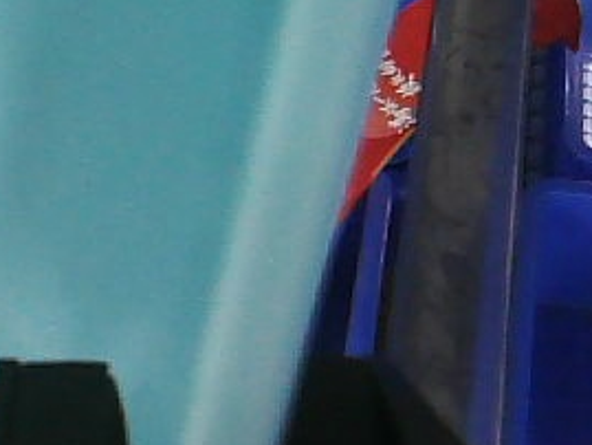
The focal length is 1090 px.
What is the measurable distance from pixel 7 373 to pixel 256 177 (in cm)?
4.0

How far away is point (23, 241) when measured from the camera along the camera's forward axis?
0.680ft

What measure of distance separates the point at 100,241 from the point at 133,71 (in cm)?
3.4

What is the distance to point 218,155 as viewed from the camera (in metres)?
0.209

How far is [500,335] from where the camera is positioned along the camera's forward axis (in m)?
0.324

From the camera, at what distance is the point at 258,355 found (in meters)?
0.107

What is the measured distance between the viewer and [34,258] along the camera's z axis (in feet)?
0.680

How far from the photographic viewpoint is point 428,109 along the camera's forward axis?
15.19 inches

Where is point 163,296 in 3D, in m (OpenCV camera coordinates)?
(-0.025, 0.014, 0.207)

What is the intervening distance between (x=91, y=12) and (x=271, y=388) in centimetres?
12.5

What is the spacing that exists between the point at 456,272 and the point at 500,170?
0.129 feet

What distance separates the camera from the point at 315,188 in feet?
0.414

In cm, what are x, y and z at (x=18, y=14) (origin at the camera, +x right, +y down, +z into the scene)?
(-5.5, -4.1, 20.8)

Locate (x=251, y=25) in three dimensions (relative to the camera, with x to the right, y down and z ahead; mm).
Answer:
(-8, -38, 206)

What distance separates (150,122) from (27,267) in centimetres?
3.7

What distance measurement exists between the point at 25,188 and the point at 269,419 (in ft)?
0.399

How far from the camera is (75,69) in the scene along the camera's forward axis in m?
0.207

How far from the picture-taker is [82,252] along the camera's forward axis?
0.208 m
